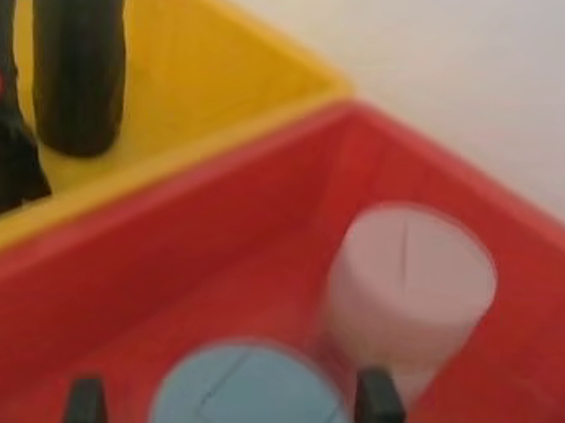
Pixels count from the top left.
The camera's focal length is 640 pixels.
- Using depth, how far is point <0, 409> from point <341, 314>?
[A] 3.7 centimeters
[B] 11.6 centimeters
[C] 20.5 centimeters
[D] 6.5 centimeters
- B
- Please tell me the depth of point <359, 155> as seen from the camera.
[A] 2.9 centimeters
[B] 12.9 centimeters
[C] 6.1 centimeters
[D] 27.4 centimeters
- D
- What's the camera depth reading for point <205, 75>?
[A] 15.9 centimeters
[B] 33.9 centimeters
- B
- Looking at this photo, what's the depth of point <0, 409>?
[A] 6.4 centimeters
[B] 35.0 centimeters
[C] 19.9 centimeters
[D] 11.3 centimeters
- C
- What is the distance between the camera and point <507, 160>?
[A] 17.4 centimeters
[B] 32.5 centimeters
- B
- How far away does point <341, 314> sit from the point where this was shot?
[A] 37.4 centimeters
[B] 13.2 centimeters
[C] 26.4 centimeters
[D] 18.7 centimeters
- D
